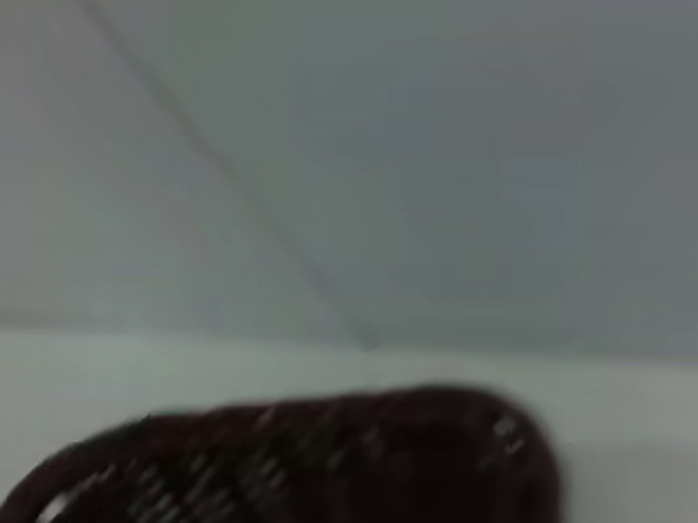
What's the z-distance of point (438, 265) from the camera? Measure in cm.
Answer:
Around 51cm.
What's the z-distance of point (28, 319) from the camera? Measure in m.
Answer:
Somewhere near 0.70m.
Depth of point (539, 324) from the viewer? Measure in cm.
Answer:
Somewhere near 53cm.
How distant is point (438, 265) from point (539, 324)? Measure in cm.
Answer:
About 5cm.
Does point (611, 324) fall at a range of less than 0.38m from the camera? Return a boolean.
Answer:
False
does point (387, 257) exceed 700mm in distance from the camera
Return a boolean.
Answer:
False
